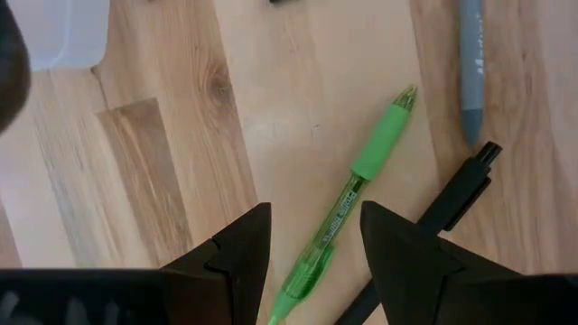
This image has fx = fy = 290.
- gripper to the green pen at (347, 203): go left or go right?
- right
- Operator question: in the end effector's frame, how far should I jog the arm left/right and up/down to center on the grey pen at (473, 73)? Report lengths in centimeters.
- right: 6.7 centimeters / up: 5.0 centimeters
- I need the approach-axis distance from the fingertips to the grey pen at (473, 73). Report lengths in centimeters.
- 3.2 centimeters
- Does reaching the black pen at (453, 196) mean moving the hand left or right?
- right
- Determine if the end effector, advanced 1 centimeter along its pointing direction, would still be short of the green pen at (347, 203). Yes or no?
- yes
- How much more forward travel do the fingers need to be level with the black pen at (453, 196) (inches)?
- 0.7 inches
